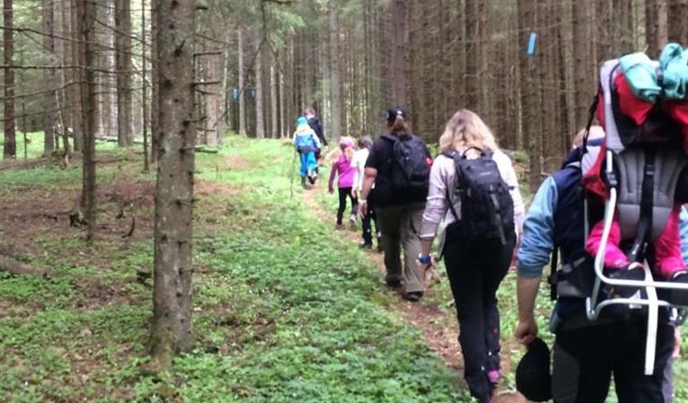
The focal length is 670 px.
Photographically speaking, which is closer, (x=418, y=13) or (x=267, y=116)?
(x=418, y=13)

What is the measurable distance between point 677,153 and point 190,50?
3.57m

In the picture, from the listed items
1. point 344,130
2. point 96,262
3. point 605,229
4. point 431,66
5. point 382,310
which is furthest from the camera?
point 344,130

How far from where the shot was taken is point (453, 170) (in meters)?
5.08

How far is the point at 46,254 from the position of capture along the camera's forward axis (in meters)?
8.58

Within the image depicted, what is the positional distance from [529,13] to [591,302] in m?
16.2

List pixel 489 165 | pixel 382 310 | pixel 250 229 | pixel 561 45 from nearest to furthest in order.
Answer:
pixel 489 165
pixel 382 310
pixel 250 229
pixel 561 45

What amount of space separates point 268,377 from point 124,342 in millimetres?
1415

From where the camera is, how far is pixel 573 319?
3.19 meters

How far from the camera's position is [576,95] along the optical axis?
1498 centimetres

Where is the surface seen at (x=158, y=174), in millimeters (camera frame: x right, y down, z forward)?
(-1451, -210, 5333)

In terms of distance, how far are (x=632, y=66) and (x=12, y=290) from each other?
6.33 meters

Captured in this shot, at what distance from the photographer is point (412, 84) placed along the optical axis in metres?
24.2

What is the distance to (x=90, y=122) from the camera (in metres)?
9.18

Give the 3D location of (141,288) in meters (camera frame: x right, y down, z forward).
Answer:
(-2.21, 0.95, 7.43)

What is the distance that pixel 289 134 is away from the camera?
46192 millimetres

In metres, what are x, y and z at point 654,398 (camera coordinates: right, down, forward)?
(1.48, 0.94, 3.15)

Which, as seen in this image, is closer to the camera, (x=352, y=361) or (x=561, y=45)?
(x=352, y=361)

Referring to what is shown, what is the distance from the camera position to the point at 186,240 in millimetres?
5328

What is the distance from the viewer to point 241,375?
5134 mm

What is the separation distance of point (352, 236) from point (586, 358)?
8.90 meters

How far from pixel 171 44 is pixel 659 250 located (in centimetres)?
371

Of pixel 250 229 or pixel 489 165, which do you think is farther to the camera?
pixel 250 229
